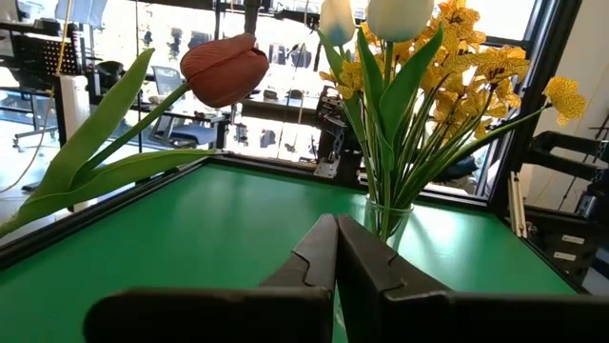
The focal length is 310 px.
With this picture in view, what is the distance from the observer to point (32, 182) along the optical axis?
102.02 inches

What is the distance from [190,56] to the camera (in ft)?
0.50

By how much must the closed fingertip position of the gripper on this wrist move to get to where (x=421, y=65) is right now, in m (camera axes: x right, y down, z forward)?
(0.062, -0.089, 0.085)

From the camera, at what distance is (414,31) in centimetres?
18.1

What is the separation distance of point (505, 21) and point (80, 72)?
3.81 metres

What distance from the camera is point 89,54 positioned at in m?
2.10

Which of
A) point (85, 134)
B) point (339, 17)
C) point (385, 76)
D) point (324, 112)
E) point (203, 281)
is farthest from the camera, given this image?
point (324, 112)

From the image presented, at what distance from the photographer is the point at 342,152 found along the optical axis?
2.520 feet

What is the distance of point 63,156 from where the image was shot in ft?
0.48

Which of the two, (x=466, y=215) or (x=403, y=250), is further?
(x=466, y=215)

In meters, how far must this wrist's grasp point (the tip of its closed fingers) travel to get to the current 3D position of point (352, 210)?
0.55

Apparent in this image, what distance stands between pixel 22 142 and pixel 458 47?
175.96 inches

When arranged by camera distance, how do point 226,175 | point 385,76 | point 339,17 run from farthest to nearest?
point 226,175
point 339,17
point 385,76

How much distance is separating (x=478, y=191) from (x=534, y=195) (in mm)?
2879

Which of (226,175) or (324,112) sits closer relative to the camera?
(324,112)

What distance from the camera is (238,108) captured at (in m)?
1.16

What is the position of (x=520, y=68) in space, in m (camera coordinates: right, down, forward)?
(0.152, -0.076, 0.217)

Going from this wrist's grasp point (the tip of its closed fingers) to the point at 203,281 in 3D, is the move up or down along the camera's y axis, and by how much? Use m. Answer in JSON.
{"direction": "down", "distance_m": 0.111}

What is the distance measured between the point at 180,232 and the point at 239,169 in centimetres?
35.4

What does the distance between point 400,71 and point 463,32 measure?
7.2 centimetres

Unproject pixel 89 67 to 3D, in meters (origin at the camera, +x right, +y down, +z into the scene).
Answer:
(-1.496, -0.742, 2.097)

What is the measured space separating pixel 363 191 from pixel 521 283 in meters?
0.38

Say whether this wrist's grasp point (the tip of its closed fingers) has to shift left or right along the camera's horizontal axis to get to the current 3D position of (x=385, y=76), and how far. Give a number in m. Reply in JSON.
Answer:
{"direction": "right", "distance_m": 0.045}

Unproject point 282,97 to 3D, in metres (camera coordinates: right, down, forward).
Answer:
(-0.106, -0.327, 1.306)

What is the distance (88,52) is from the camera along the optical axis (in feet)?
6.84

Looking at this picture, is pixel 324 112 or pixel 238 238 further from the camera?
pixel 324 112

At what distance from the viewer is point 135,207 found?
1.736 ft
